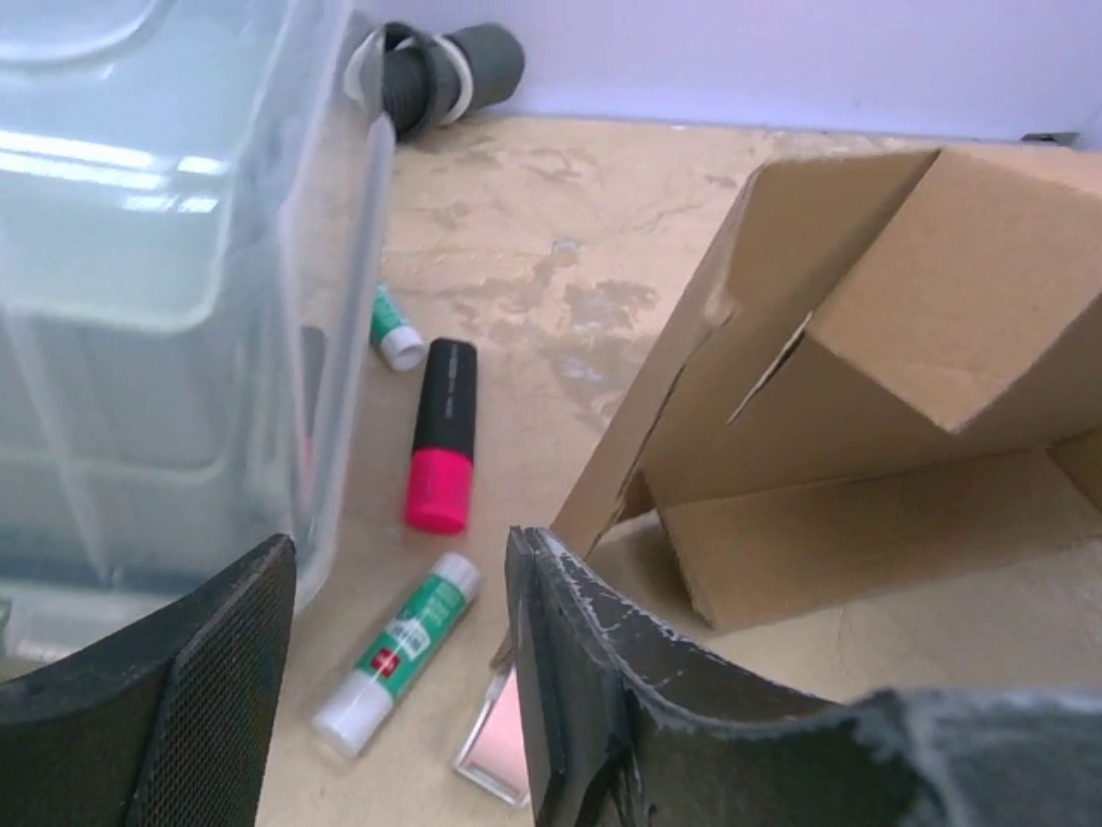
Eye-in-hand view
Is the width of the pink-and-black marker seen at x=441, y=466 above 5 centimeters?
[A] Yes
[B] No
B
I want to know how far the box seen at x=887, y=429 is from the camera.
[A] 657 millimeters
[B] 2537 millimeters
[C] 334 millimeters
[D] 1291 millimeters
C
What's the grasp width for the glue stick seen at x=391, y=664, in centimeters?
2.0 centimeters
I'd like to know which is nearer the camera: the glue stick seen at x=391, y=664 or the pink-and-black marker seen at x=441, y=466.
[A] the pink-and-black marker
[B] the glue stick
B
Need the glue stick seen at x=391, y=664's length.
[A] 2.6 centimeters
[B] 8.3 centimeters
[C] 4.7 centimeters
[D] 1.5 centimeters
B
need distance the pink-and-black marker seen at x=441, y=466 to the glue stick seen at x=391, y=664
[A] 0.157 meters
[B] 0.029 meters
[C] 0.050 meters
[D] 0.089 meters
D
